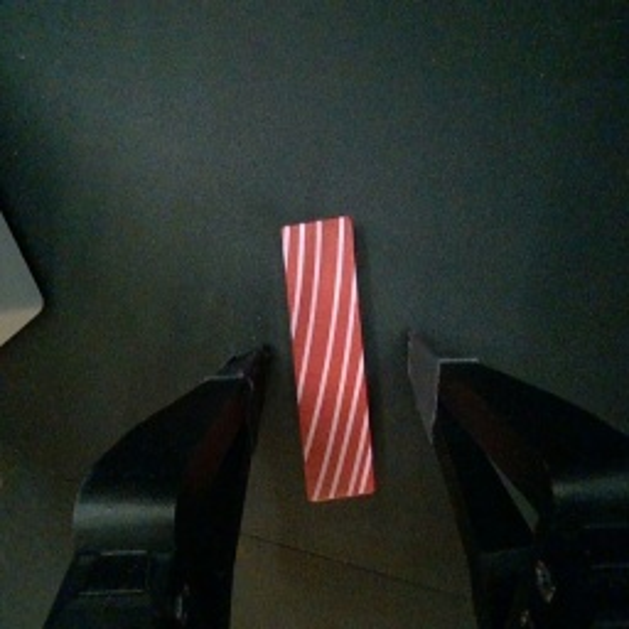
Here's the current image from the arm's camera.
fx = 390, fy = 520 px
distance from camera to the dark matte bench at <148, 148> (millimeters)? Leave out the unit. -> 161
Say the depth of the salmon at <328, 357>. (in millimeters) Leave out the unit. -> 144
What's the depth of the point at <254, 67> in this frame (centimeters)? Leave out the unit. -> 15.6
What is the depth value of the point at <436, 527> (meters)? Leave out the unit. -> 0.159
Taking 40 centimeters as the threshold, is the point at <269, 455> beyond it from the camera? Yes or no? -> no
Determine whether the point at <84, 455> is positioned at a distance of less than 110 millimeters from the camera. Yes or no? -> no
